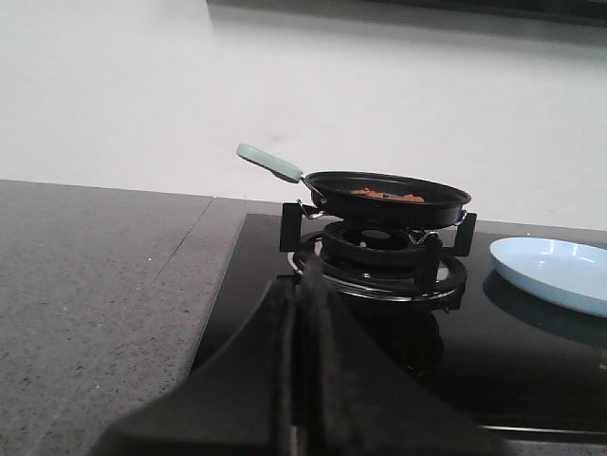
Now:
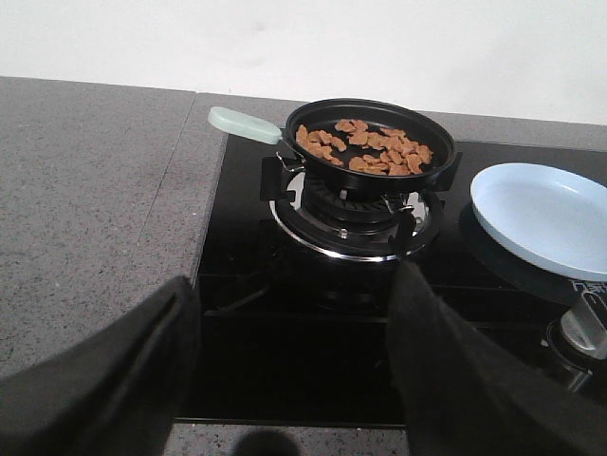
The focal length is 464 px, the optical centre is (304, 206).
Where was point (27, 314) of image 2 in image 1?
[29, 328]
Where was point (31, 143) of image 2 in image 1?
[53, 219]
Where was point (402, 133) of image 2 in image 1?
[415, 197]
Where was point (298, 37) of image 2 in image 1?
[309, 146]
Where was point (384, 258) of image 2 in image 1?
[411, 299]
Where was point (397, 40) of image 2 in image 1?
[399, 149]
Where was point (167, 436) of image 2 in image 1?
on the gripper
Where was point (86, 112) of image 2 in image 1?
[109, 203]
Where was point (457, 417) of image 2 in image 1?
on the gripper
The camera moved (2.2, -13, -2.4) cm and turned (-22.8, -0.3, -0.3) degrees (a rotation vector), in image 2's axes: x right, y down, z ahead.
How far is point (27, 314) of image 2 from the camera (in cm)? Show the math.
Same point in image 1: (29, 328)
Lens distortion: small
With the camera's turn undone = (29, 328) rotated by (22.8, 0.3, 0.3) degrees = (38, 139)
Disparity in y = 139 - 314 = -175 px
Pixels from centre = 139 - 206 = -67 px
Depth = (focal length * move down - pixels from centre * move ahead) / disparity = (464 * (-13) - (-67) * (-2.4)) / (-175) = (-6032 - 160.8) / (-175) = -6192.8 / (-175) = 35.4 cm
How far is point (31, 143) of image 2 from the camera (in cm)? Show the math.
Same point in image 1: (53, 219)
Lens distortion: small
With the camera's turn undone = (53, 219) rotated by (22.8, 0.3, 0.3) degrees = (39, 25)
Disparity in y = 25 - 143 = -118 px
Pixels from centre = 25 - 206 = -181 px
Depth = (focal length * move down - pixels from centre * move ahead) / disparity = (464 * (-13) - (-181) * (-2.4)) / (-118) = (-6032 - 434.4) / (-118) = -6466.4 / (-118) = 54.8 cm
